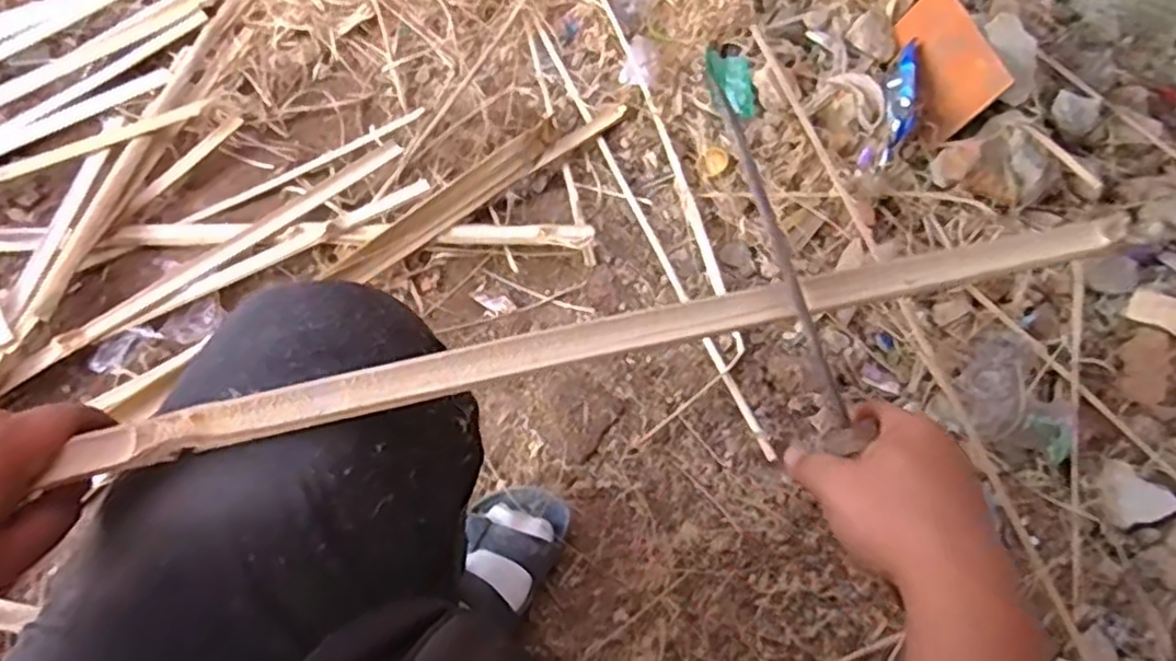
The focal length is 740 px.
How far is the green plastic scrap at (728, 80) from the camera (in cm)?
102.1
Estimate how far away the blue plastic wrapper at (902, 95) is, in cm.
96.3
